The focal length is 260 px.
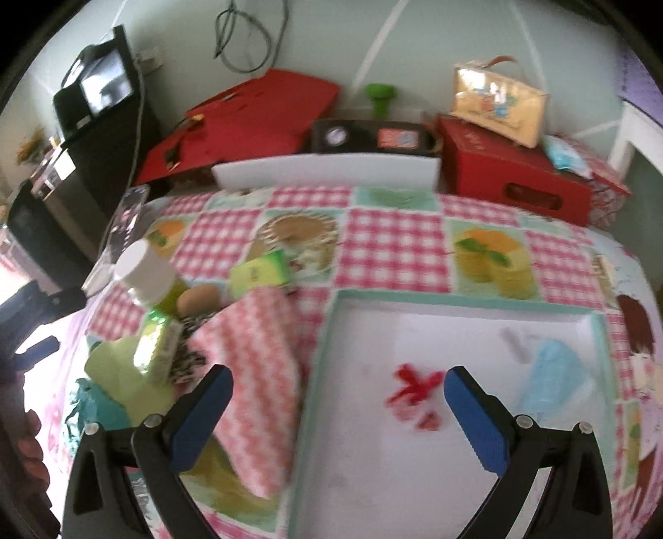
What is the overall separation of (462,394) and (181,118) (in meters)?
0.95

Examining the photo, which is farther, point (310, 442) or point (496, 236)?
point (496, 236)

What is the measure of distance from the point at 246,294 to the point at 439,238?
22.3 centimetres

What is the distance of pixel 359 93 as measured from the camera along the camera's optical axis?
496 mm

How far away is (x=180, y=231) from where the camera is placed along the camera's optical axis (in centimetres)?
35.0

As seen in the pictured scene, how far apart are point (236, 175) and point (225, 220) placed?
0.14m

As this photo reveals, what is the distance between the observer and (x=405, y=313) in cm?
23.0

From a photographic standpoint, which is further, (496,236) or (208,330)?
(496,236)

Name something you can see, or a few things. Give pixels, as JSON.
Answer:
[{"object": "TV", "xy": [102, 86]}]

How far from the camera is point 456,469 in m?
0.15

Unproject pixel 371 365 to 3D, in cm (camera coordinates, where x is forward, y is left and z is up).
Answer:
(20.9, -3.0, -6.2)

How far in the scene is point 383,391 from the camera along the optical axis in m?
0.20

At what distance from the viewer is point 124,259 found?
0.18 meters

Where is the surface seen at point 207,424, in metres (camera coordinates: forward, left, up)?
(0.076, 0.047, -0.049)

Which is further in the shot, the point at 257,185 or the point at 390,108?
the point at 390,108

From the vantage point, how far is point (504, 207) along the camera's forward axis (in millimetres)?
307

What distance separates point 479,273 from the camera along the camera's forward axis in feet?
0.82

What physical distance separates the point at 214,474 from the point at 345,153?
0.44m
